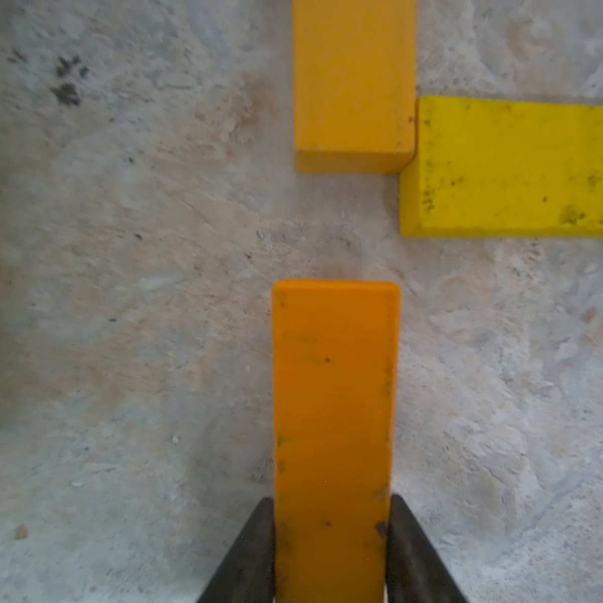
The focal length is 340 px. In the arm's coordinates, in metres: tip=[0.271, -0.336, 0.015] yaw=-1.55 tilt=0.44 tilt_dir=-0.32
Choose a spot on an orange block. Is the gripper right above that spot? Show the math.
Orange block: at (340, 536)
Spot straight below the gripper: (331, 506)
Offset right in the image ~ -0.001 m
Offset up in the image ~ 0.002 m
Image right, in the arm's axes = (cos(yaw), sin(yaw)) = (cos(-1.55), sin(-1.55)) = (0.021, -1.000)
Image up, in the arm's axes = (-sin(yaw), cos(yaw)) = (1.000, 0.021)
Move = offset right * image right + offset up * image up = -0.001 * (0.021, -1.000) + 0.002 * (1.000, 0.021) = (0.002, 0.001) m
Target = tip + move = (0.271, -0.336) + (0.002, 0.001) = (0.273, -0.335) m
Distance to move = sqrt(0.002**2 + 0.001**2) = 0.002 m
Lined up (within 0.02 m)? 0.002 < 0.02, so yes
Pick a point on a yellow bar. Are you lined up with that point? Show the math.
Yellow bar: at (514, 168)
Spot straight below the gripper: (331, 506)
Offset right in the image ~ 0.044 m
Offset up in the image ~ 0.085 m
Image right, in the arm's axes = (cos(yaw), sin(yaw)) = (cos(-1.55), sin(-1.55)) = (0.021, -1.000)
Image up, in the arm's axes = (-sin(yaw), cos(yaw)) = (1.000, 0.021)
Move = offset right * image right + offset up * image up = 0.044 * (0.021, -1.000) + 0.085 * (1.000, 0.021) = (0.086, -0.042) m
Target = tip + move = (0.271, -0.336) + (0.086, -0.042) = (0.357, -0.378) m
Distance to move = sqrt(0.086**2 + (-0.042)**2) = 0.096 m
Lined up (within 0.02 m)? 0.096 >= 0.02, so no
